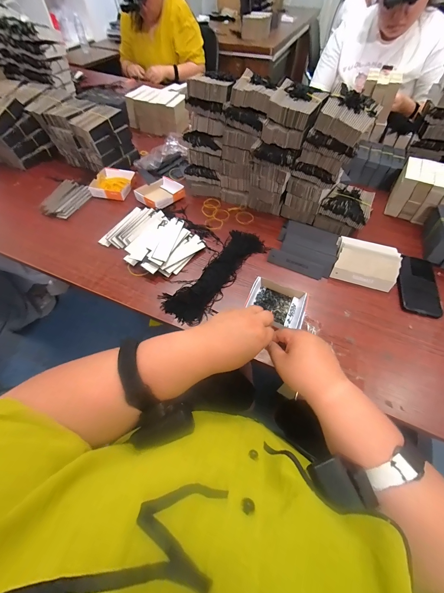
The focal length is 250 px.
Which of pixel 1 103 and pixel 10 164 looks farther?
pixel 10 164

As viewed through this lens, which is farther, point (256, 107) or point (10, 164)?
point (10, 164)

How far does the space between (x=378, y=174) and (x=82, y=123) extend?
0.888 meters

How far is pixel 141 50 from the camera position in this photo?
4.608ft

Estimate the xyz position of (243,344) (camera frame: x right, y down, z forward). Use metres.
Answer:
(0.028, 0.060, 0.313)

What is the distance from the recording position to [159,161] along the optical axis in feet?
2.653

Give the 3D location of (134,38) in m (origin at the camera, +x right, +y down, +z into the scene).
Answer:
(-0.484, -1.428, 1.375)

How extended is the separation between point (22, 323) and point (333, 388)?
139.2 cm

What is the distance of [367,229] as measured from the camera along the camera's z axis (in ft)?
2.257

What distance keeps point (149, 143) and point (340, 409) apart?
1.112m

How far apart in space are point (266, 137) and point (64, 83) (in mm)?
958

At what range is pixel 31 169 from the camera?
0.811 m

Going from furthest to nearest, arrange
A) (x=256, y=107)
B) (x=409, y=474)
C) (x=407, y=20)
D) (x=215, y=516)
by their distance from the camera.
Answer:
(x=407, y=20) > (x=256, y=107) > (x=409, y=474) > (x=215, y=516)

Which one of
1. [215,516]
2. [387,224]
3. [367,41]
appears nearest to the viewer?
[215,516]

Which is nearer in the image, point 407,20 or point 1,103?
point 1,103

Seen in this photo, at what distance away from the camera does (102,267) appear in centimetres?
58.4

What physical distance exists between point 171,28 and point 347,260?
1.587m

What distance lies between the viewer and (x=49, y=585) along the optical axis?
13.8 centimetres

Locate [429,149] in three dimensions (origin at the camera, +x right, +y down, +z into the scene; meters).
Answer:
(0.635, -0.449, 0.762)

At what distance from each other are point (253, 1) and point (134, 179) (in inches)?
81.47

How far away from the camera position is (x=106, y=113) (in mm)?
740

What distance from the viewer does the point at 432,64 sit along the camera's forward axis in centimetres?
93.2

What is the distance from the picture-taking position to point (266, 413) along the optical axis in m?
0.994
